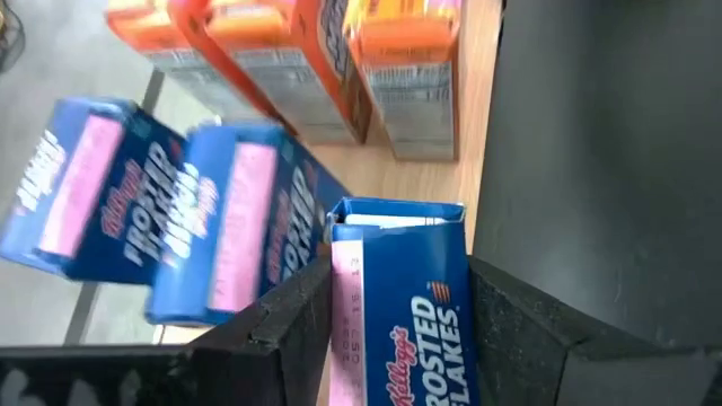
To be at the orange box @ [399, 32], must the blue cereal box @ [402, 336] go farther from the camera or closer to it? Farther
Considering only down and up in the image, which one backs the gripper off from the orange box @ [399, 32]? Down
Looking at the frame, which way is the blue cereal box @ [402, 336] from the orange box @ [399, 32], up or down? Down
